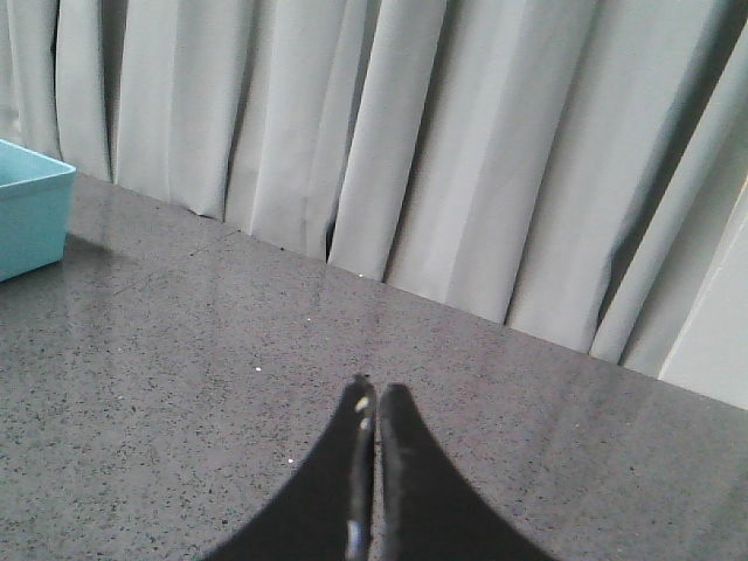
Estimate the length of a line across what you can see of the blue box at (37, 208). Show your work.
Actual span ≈ 11.6 cm
Edges: (37, 153), (37, 267)
Span in pixels = 267 - 153 = 114 px
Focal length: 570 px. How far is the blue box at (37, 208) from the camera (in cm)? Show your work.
Depth = focal length * actual span / span in pixels = 570 * 11.6 / 114 = 58.0 cm
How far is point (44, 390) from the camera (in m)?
0.442
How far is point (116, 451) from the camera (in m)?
0.404
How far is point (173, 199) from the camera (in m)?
0.816
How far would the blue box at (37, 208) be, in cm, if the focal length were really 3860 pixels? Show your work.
Depth = focal length * actual span / span in pixels = 3860 * 11.6 / 114 = 392.8 cm
